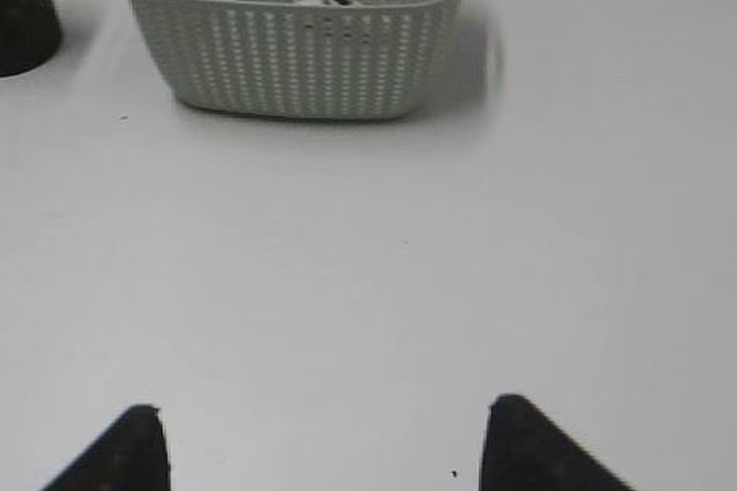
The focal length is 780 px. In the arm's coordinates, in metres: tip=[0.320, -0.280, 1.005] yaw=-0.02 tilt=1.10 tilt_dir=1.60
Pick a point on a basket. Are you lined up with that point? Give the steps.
Basket: at (233, 48)
Going straight down, the gripper lands: below the image
Error right in the image ≈ -0.062 m
Error up in the image ≈ 0.347 m
Image right, in the arm's axes = (cos(yaw), sin(yaw)) = (cos(-0.02), sin(-0.02)) = (1.000, -0.020)
Image up, in the arm's axes = (-sin(yaw), cos(yaw)) = (0.020, 1.000)
Move = error right × image right + error up × image up = -0.062 × (1.000, -0.020) + 0.347 × (0.020, 1.000) = (-0.055, 0.348) m
New position = tip + move = (0.320, -0.280) + (-0.055, 0.348) = (0.265, 0.068) m
Distance to move = √((-0.055)² + 0.348²) = 0.352 m
Lined up (within 0.02 m)? 0.352 ≥ 0.02, so no
